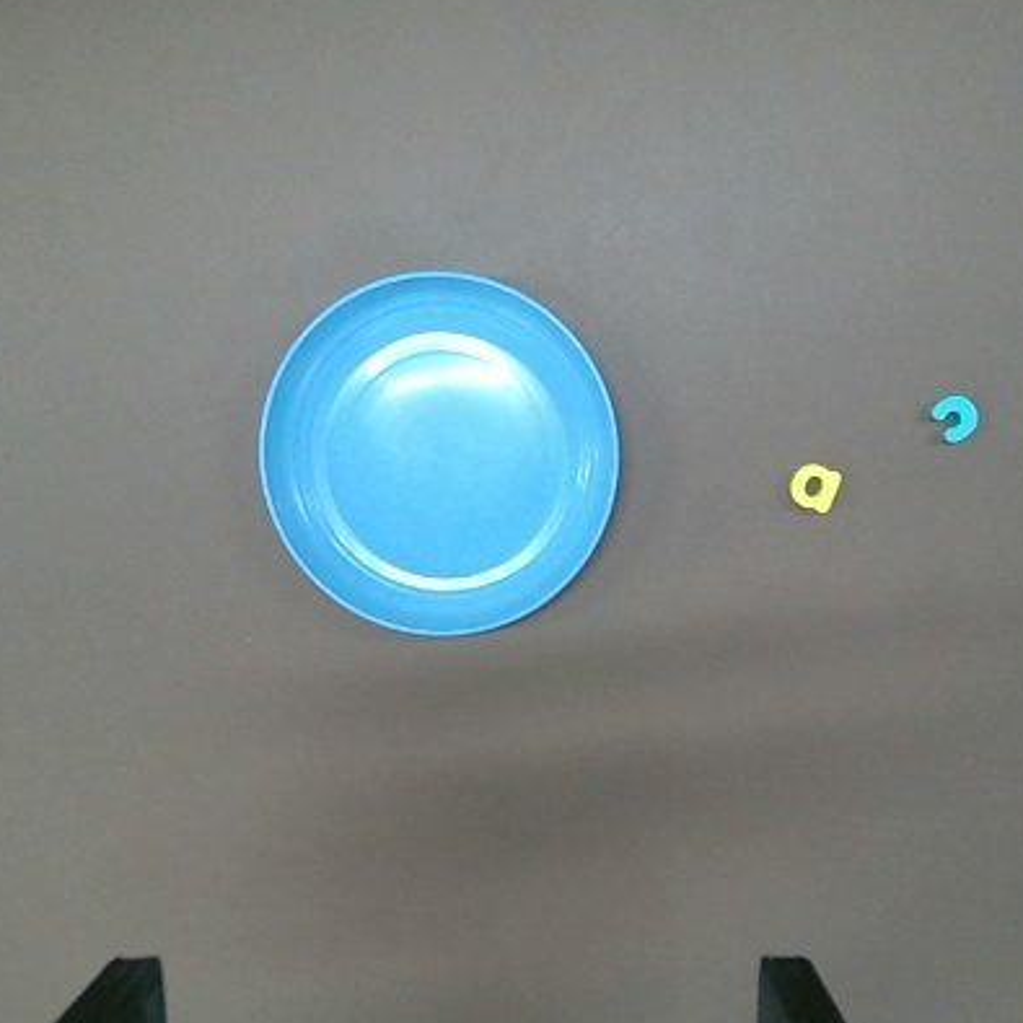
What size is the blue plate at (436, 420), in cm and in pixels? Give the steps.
True span ≈ 19.7 cm
Edges: (311, 325), (567, 582)
Span in pixels = sqrt((567 - 311)^2 + (582 - 325)^2) = 363 px
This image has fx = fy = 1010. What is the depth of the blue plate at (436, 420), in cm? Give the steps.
Distance from the camera = focal length * true span / span in pixels = 1010 * 19.7 / 363 = 54.8 cm
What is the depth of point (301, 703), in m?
0.601
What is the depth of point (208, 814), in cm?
61.6
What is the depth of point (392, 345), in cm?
55.4
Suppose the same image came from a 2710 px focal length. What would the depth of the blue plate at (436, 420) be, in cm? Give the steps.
Distance from the camera = focal length * true span / span in pixels = 2710 * 19.7 / 363 = 147.1 cm
